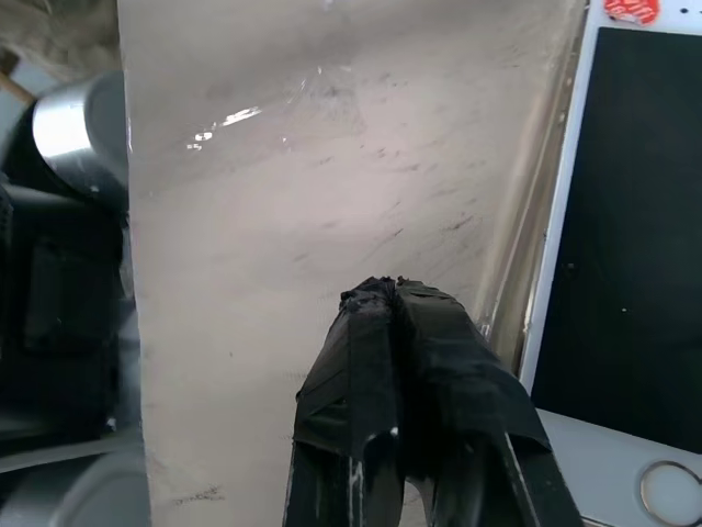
Comparing the spot at pixel x=671, y=269 with the spot at pixel x=89, y=99, the object at greater depth is the spot at pixel x=89, y=99.
Relative to the camera, the spot at pixel x=324, y=29 sits at a depth of 127 millimetres.
The camera is separated from the spot at pixel x=544, y=306 by 96 millimetres.
Along the camera's viewing axis, the spot at pixel x=225, y=304 is 111 millimetres out.
The distance between the lens and the spot at pixel x=332, y=119 is 120 millimetres.
The distance from the spot at pixel x=671, y=269 to the spot at pixel x=332, y=119 is 89 millimetres.
Looking through the camera, the spot at pixel x=521, y=161 is about 106 millimetres away.
The actual distance between the spot at pixel x=225, y=304 and the spot at pixel x=521, y=161 is close to 82 millimetres.
